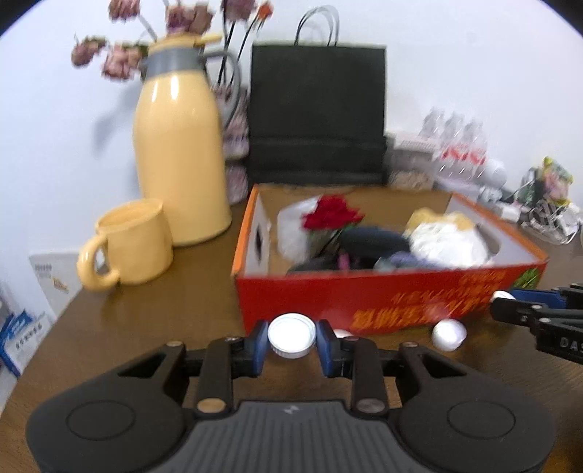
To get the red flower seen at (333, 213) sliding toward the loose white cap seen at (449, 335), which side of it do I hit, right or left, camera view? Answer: left
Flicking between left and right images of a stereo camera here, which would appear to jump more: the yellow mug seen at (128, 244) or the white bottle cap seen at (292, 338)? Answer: the white bottle cap
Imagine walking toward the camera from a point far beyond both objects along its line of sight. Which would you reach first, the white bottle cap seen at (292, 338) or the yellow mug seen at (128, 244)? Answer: the yellow mug
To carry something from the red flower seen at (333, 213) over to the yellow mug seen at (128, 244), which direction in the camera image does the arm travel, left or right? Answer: left
